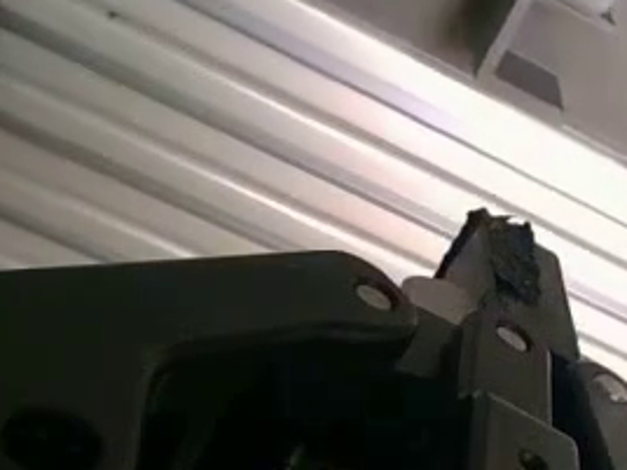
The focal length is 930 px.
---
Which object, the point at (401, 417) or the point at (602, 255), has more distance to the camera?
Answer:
The point at (602, 255)
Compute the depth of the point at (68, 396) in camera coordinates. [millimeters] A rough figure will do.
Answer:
Approximately 76 mm
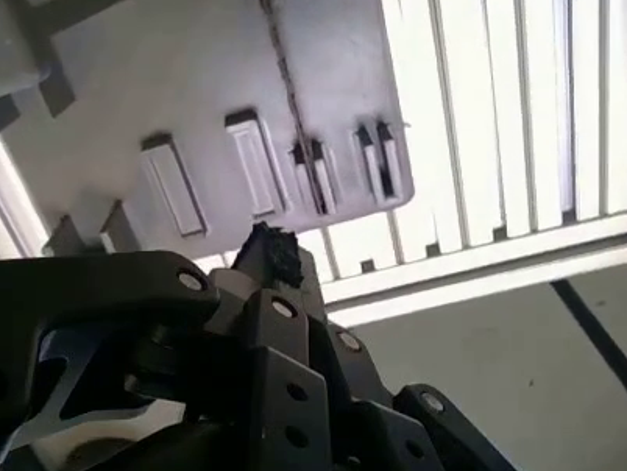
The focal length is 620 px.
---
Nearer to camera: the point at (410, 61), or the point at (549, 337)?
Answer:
The point at (410, 61)
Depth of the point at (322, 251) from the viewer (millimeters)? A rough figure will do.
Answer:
Approximately 373 mm
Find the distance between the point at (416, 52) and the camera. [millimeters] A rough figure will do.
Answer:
Approximately 324 mm
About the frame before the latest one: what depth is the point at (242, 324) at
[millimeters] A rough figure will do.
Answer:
Approximately 94 mm
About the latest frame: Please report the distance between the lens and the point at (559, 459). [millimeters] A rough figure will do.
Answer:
Approximately 1616 mm
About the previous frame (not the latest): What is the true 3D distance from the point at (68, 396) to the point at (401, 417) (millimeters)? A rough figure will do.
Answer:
Approximately 44 mm
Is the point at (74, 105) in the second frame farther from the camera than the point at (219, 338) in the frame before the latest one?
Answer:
Yes
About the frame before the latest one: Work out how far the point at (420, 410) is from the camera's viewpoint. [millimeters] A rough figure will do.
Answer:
Approximately 107 mm
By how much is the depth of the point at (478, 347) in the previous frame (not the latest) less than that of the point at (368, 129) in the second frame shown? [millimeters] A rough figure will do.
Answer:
223 mm
